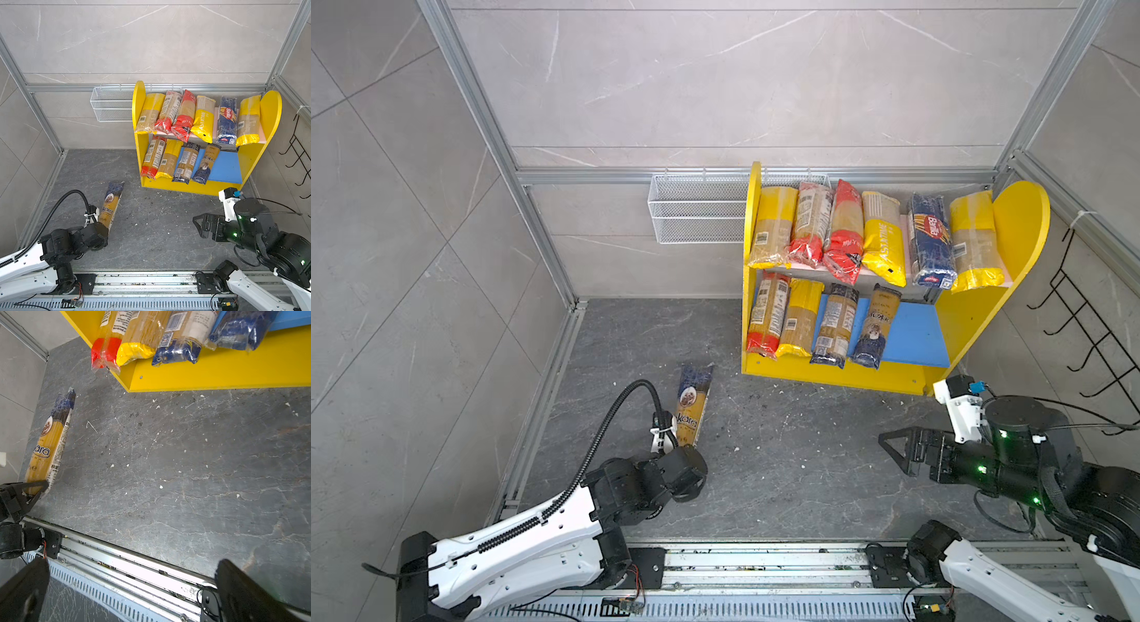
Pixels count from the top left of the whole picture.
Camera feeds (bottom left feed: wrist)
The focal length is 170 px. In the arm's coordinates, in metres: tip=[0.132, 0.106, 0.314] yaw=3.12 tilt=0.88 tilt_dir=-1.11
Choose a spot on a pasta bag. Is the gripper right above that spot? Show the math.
Pasta bag: at (52, 437)
Where the gripper would land: (203, 532)
Offset right in the picture ~ -0.312 m
Offset up in the picture ~ 0.208 m
Picture right, in the arm's axes = (cos(yaw), sin(yaw)) = (cos(3.12), sin(3.12)) = (-1.000, 0.022)
Picture up, in the arm's axes = (-sin(yaw), cos(yaw)) = (-0.022, -1.000)
Move = offset right * picture right + offset up * picture up = -0.312 * (-1.000, 0.022) + 0.208 * (-0.022, -1.000) = (0.307, -0.215) m
Target = tip + move = (0.132, 0.106) + (0.307, -0.215) = (0.439, -0.109) m
Length of the move = sqrt(0.307**2 + (-0.215)**2) = 0.375 m
Lined up (within 0.02 m)? 0.375 >= 0.02, so no
